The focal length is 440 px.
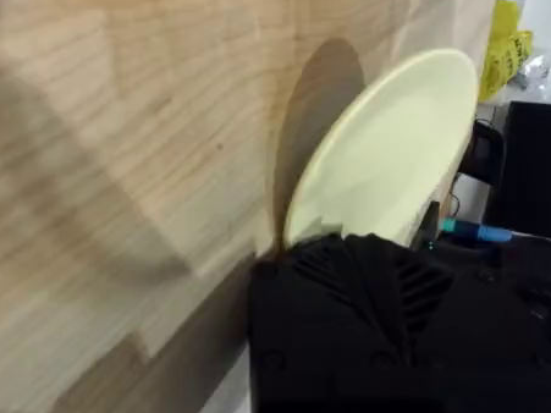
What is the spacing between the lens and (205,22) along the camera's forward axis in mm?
113

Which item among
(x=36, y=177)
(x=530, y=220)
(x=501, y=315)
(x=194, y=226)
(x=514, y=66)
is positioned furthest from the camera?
(x=530, y=220)

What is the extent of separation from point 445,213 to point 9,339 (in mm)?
2507

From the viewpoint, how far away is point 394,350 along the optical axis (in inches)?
5.15

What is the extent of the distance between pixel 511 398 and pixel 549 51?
241.2 centimetres

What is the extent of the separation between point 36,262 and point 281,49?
0.106 meters

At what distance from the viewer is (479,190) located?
2.429 metres

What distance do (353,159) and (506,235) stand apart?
231.9 centimetres

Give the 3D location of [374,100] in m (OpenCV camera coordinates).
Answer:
(0.037, -0.039, 0.170)

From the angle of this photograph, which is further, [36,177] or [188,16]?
[188,16]

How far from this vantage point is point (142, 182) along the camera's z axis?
0.337 feet

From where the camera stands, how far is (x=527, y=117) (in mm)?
2109

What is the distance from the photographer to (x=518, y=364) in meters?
0.130

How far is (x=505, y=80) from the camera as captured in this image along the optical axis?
1.891 m

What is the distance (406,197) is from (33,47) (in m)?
0.181

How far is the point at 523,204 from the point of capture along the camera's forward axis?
2.200 m

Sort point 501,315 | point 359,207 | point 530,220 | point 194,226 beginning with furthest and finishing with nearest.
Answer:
point 530,220 → point 359,207 → point 501,315 → point 194,226

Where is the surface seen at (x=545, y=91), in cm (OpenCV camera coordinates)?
(122.3, -52.5, 213.7)

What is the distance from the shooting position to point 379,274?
16.4 centimetres

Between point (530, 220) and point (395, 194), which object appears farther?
point (530, 220)

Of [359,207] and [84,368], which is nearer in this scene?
[84,368]

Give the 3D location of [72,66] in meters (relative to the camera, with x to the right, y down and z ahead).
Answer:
(-0.038, -0.026, 0.080)

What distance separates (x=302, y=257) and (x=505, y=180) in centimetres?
230.5
